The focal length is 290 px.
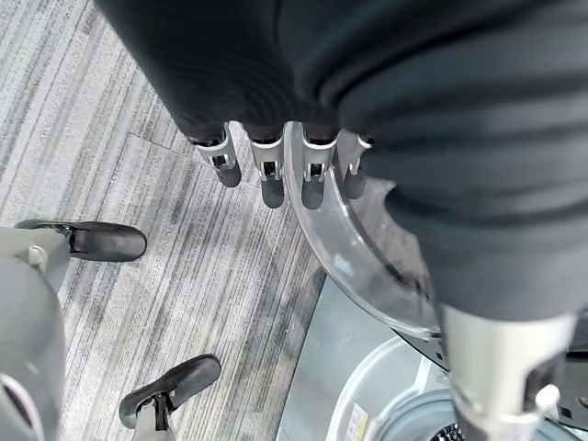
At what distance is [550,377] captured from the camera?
7.0cm

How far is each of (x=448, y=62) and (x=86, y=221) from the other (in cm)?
55.0

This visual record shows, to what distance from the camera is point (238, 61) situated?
65 millimetres

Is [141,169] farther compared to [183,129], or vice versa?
[141,169]

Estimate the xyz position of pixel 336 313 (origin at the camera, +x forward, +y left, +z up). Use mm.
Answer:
(528, -66, -142)

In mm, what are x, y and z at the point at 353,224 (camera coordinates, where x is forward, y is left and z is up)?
(259, -47, 11)

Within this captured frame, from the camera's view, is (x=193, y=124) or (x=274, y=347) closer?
(x=193, y=124)

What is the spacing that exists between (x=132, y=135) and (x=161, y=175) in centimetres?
7.6

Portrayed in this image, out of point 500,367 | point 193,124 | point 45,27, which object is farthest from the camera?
point 45,27

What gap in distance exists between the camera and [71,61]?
1.455 ft

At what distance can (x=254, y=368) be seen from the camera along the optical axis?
59.4cm

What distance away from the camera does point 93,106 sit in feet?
1.50

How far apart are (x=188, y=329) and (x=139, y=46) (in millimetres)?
554

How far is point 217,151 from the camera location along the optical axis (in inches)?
5.28

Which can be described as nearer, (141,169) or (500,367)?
(500,367)

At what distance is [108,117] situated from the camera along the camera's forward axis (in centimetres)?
46.7

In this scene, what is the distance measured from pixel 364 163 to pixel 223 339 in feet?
1.86

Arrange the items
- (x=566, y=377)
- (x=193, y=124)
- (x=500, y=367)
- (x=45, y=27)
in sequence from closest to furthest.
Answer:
(x=500, y=367) → (x=193, y=124) → (x=566, y=377) → (x=45, y=27)

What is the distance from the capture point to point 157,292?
1.698ft

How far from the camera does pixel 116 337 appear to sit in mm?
502

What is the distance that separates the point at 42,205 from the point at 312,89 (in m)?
0.55

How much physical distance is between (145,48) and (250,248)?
52.0 centimetres

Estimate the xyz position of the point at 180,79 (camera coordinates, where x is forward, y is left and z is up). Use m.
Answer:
(0.071, 0.030, 0.039)
